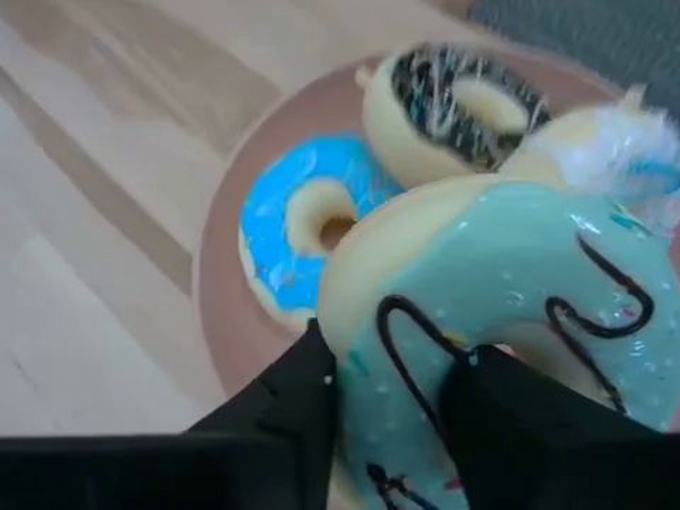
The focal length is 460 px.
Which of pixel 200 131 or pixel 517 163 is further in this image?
pixel 200 131

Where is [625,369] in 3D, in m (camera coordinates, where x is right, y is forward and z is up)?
(0.053, 0.085, -0.021)

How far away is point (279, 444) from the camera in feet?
0.161

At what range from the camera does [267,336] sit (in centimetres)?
17.5

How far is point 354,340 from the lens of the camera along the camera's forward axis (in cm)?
8.1

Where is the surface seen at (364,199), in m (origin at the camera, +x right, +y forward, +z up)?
(0.009, 0.170, 0.020)

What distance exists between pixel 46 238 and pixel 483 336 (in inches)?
8.45

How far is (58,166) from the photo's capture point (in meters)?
0.229

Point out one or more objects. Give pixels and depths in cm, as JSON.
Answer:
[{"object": "mint-green frosted donut", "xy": [509, 284], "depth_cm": 7.9}, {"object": "blue-frosted donut", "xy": [298, 225], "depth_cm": 16.8}]

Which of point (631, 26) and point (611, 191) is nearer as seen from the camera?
point (611, 191)

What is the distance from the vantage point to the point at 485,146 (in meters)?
0.143

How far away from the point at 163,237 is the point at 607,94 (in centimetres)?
19.7

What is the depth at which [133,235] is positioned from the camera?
0.212 meters

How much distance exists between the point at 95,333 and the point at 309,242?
10.8 centimetres

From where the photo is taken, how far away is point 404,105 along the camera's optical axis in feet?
0.481

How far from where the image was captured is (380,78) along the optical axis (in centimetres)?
15.5

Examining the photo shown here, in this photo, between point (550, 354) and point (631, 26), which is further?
point (631, 26)

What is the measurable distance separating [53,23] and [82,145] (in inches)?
3.41
